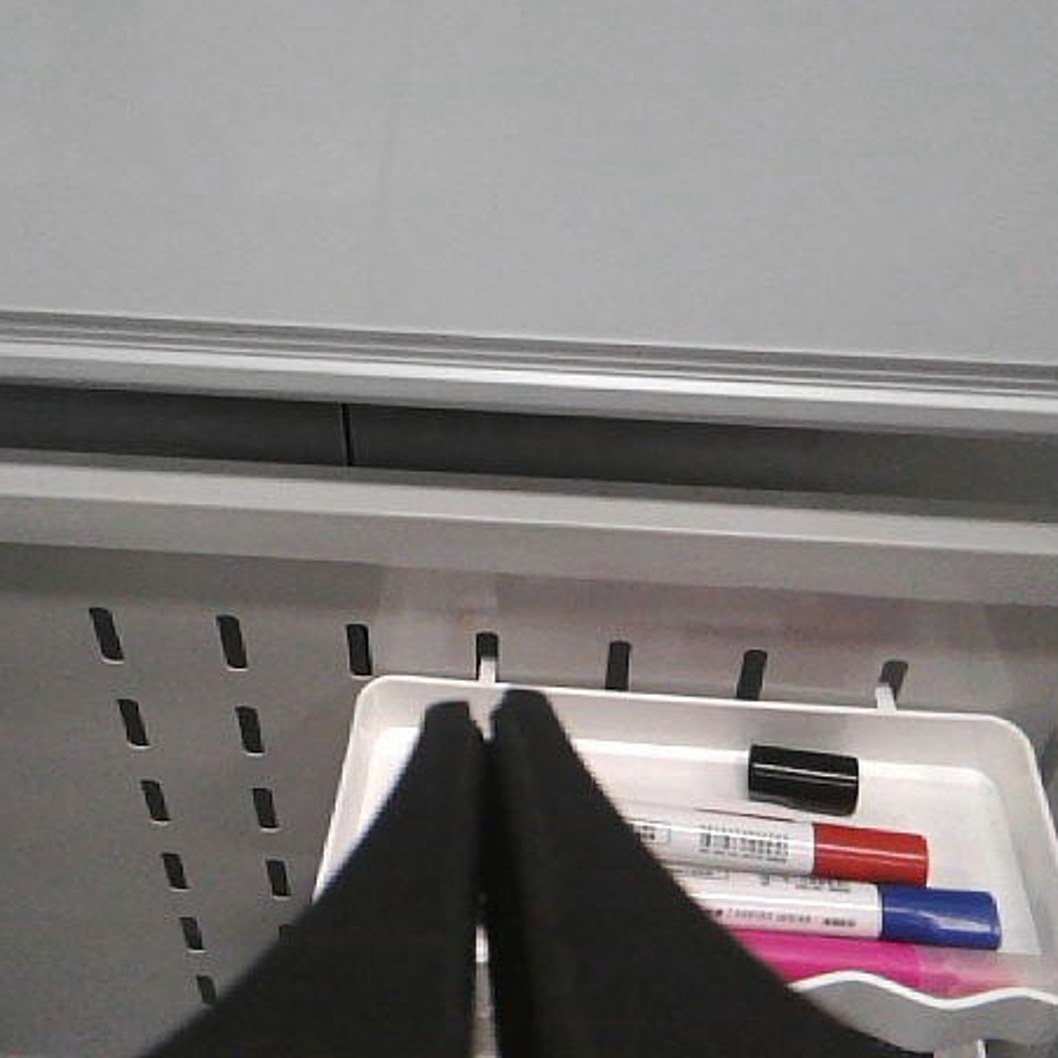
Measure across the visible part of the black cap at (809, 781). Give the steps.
Actual size: about 3.1 cm
Edge pixels: (749, 775), (856, 786)
Size in pixels = sqrt((856 - 749)^2 + (786 - 775)^2) = 108 px
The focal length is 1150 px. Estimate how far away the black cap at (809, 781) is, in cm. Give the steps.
Depth = focal length * actual size / size in pixels = 1150 * 3.1 / 108 = 33.0 cm
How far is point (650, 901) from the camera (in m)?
0.08
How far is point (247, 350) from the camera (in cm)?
28.7
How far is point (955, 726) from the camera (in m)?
0.35
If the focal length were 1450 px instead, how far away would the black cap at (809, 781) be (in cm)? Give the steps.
Depth = focal length * actual size / size in pixels = 1450 * 3.1 / 108 = 41.6 cm
